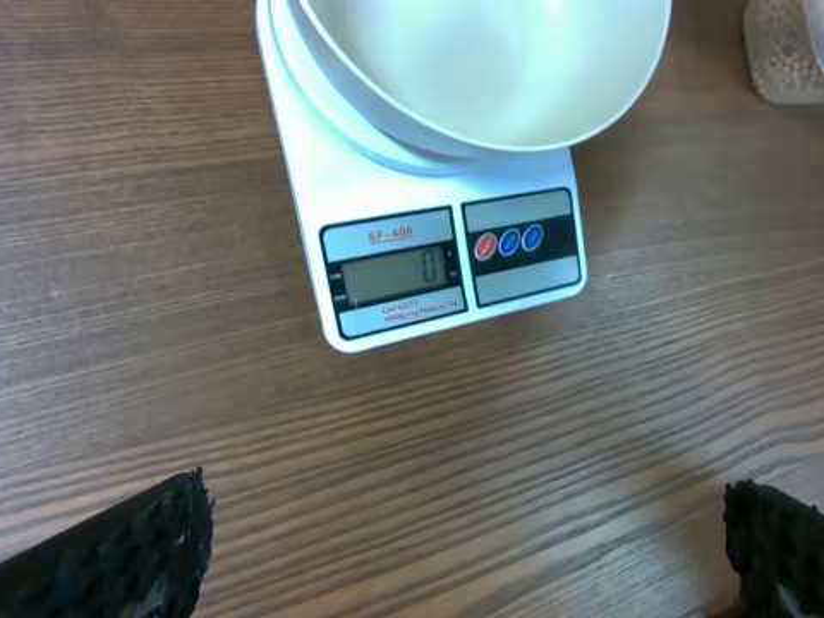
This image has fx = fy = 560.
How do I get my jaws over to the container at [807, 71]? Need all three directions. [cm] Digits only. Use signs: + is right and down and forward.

(21.2, -5.4, 32.1)

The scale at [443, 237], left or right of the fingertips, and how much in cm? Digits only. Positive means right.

-1.9

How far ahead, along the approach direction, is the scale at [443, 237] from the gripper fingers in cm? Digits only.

20.1

